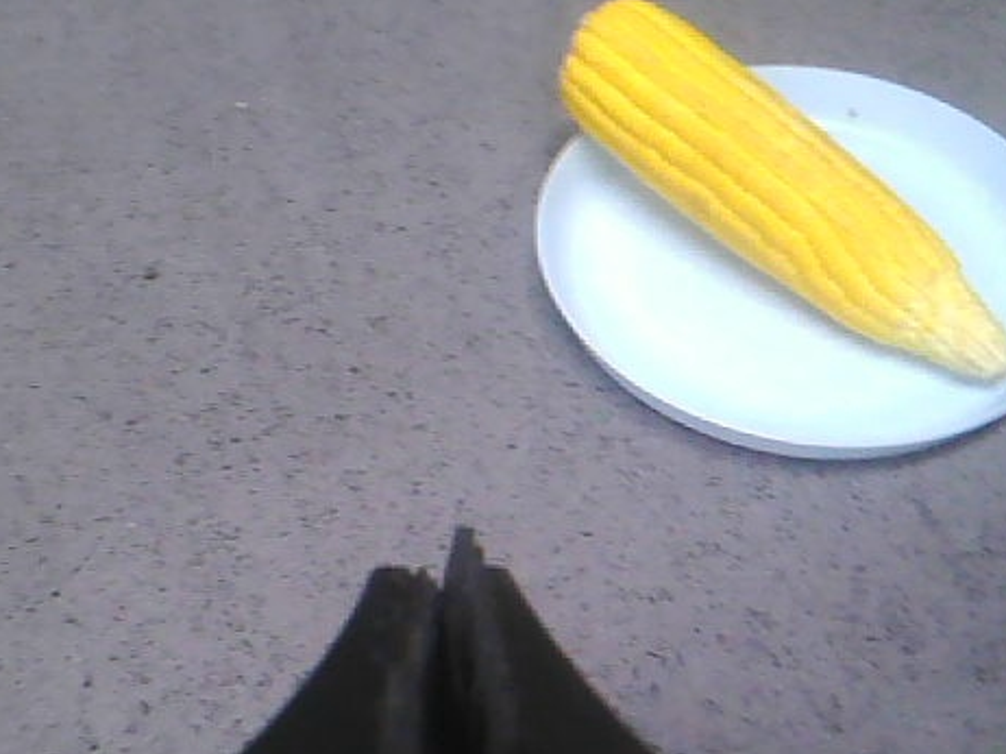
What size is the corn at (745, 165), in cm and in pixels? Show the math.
Real size ≈ 18.3 cm
Edge pixels: (577, 30), (1004, 372)
Size in pixels = √((1004 - 577)² + (372 - 30)²) = 547 px
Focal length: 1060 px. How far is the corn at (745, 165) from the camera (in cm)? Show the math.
Depth = focal length × real size / size in pixels = 1060 × 18.3 / 547 = 35.5 cm
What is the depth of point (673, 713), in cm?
29.4
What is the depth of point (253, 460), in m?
0.355
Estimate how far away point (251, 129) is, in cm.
46.1
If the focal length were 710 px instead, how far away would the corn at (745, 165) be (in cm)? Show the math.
Depth = focal length × real size / size in pixels = 710 × 18.3 / 547 = 23.8 cm
